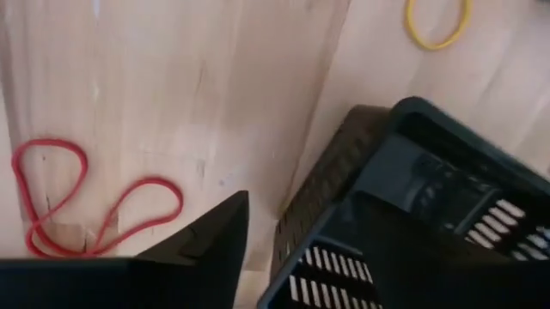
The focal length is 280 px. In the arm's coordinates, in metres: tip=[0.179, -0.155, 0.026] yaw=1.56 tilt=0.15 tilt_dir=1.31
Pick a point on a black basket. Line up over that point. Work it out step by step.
Black basket: at (404, 155)
Where the gripper would land: (284, 162)
Error right in the image ≈ 0.070 m
Error up in the image ≈ 0.000 m
Image right, in the arm's axes = (cos(yaw), sin(yaw)) = (cos(1.56), sin(1.56)) = (0.011, 1.000)
Image up, in the arm's axes = (-sin(yaw), cos(yaw)) = (-1.000, 0.011)
Move = error right · image right + error up · image up = 0.070 · (0.011, 1.000) + 0.000 · (-1.000, 0.011) = (0.001, 0.070) m
Target = tip + move = (0.179, -0.155) + (0.001, 0.070) = (0.180, -0.085) m
Distance to move = √(0.001² + 0.070²) = 0.070 m
Already lined up (within 0.02 m)? 0.070 ≥ 0.02, so no
